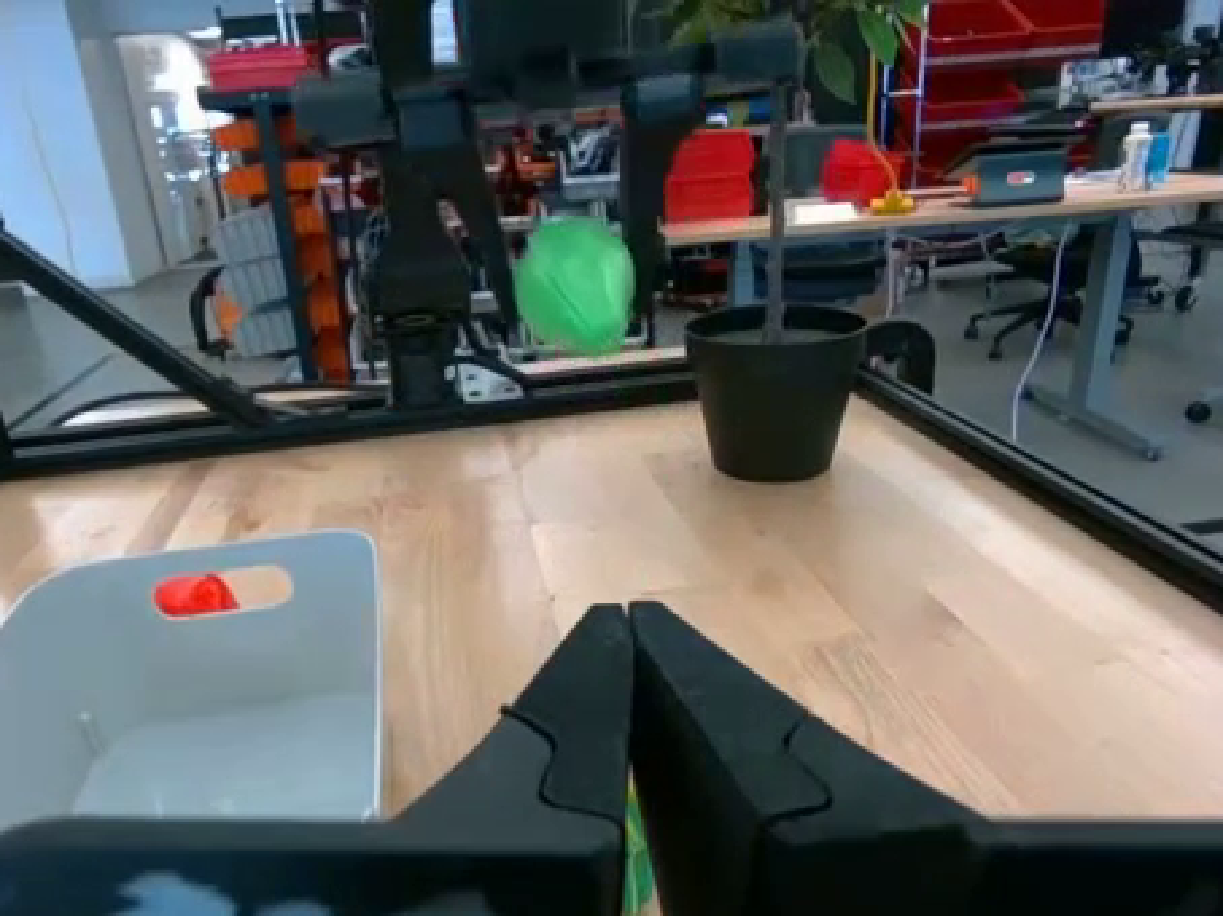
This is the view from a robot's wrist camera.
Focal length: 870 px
depth to the green ball @ (577, 268) ... 316 mm.
the green ball @ (577, 268) grip opening ... 43 mm.
